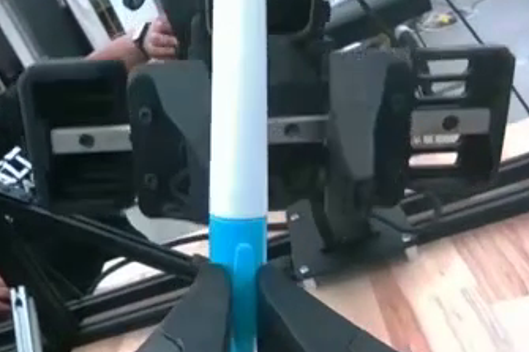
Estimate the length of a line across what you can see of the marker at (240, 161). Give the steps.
Physical span ≈ 1.1 cm
Edge pixels: (210, 161), (267, 161)
Apparent span = 267 − 210 = 57 px
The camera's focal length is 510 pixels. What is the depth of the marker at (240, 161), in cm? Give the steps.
Distance = focal length × physical span / apparent span = 510 × 1.1 / 57 = 9.8 cm
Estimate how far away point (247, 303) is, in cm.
10.1
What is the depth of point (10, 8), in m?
3.944
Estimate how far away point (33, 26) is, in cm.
389.9
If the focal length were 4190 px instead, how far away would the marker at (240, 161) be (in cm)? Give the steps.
Distance = focal length × physical span / apparent span = 4190 × 1.1 / 57 = 80.9 cm
